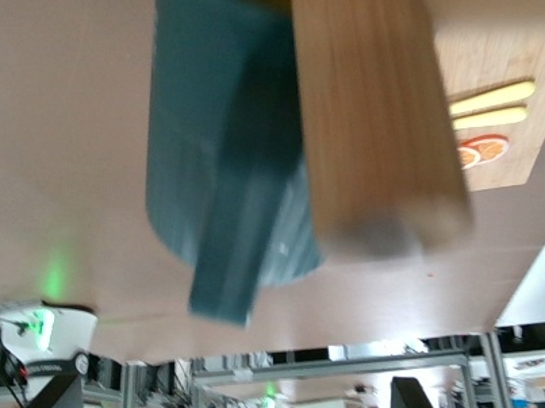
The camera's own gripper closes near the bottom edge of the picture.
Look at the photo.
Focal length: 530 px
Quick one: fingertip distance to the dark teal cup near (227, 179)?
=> ~82 mm
